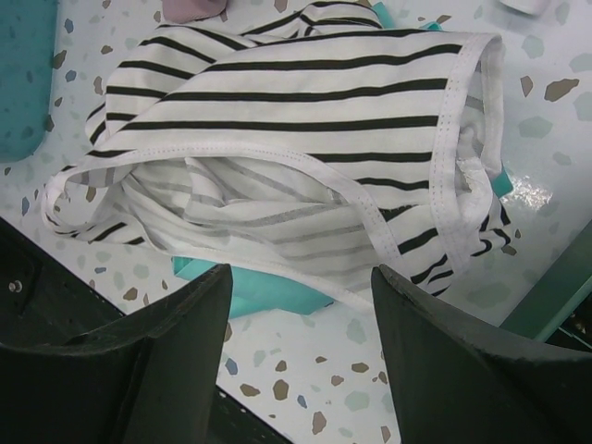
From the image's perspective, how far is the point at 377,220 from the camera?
17.6 cm

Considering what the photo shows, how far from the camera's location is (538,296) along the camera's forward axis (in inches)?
8.51

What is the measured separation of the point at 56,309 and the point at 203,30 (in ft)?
1.103

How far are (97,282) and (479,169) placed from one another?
0.374 metres

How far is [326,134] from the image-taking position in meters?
0.209

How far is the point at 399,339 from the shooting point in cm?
10.6

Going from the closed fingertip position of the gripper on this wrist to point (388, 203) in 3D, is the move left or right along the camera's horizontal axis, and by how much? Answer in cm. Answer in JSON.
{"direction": "right", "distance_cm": 4.2}

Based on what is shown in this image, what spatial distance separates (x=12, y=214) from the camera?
1.367 feet

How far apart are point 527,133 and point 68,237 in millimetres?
339

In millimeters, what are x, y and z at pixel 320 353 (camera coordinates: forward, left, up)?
(299, -14, -104)

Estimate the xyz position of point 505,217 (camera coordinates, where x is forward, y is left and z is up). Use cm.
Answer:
(21.7, -12.2, 0.6)

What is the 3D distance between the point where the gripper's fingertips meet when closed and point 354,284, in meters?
0.097

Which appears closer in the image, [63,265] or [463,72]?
[463,72]

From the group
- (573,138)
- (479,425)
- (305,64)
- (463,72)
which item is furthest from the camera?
(573,138)

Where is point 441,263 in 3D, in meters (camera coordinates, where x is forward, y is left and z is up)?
(0.176, -0.067, -0.017)

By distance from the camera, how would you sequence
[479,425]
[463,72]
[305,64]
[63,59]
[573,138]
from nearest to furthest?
[479,425] → [463,72] → [305,64] → [573,138] → [63,59]

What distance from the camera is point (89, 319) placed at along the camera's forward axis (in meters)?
0.381

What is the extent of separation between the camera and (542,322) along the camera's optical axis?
0.179m

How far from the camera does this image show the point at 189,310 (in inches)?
3.70

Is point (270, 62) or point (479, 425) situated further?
point (270, 62)

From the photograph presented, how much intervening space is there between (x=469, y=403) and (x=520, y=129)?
0.782 ft

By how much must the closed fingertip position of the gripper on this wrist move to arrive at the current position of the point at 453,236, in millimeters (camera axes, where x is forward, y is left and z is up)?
(17, -70, 14)

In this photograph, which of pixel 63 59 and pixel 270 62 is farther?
pixel 63 59

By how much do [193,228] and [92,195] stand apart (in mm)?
176

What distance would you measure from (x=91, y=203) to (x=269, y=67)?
264mm

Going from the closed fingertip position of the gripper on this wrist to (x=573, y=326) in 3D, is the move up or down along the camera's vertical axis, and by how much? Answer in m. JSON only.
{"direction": "down", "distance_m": 0.033}

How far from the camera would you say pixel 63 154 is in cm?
38.6
